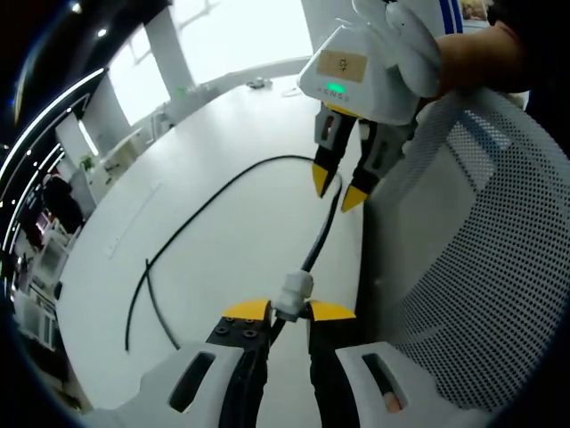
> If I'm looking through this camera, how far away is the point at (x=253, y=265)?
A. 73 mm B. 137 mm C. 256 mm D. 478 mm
C.
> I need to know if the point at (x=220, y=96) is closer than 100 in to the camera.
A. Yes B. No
A.
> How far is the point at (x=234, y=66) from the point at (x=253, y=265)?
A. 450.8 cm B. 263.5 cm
B.
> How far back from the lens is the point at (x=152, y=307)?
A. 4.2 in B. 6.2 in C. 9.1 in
C.
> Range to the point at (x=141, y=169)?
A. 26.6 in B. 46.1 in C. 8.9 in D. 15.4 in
A.
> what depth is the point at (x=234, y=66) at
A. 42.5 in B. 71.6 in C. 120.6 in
B.
